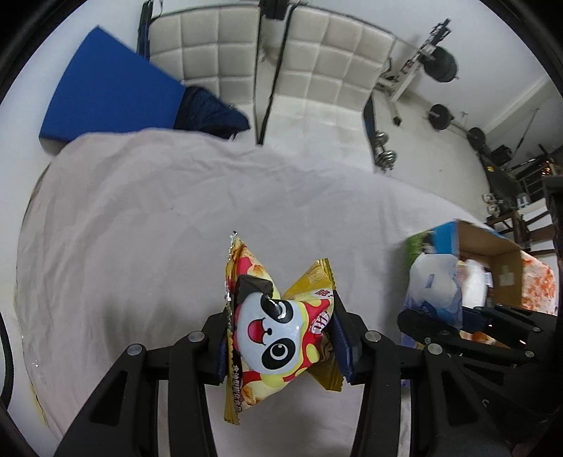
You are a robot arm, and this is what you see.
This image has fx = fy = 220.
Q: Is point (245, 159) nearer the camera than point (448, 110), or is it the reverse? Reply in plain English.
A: Point (245, 159) is closer.
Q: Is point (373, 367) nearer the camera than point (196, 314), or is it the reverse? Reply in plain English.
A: Point (373, 367) is closer.
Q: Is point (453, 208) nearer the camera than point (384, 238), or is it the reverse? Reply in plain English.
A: Point (384, 238) is closer.
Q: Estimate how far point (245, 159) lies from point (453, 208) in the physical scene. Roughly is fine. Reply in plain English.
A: That's roughly 449 mm.
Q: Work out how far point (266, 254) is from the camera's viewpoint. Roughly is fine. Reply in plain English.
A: I'd estimate 278 mm.
